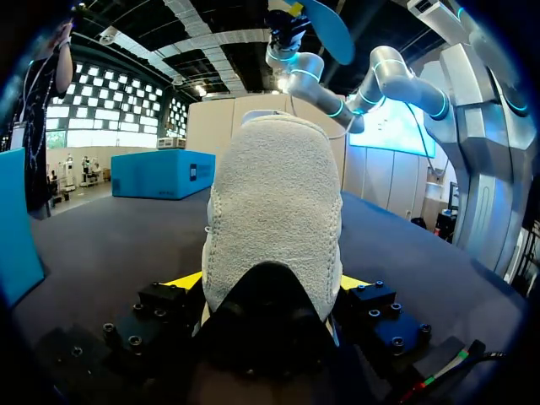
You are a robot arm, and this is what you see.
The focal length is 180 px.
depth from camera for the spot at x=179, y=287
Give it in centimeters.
The depth is 8.0 centimeters.
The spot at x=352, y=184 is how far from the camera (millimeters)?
About 2112 millimeters from the camera.
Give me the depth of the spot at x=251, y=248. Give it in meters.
It's about 0.079 meters away.
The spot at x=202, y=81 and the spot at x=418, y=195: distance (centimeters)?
I'd say 690.1 centimeters.
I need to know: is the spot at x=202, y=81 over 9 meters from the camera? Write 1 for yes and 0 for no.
0
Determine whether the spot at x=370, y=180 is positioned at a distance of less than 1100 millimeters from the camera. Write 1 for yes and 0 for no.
0
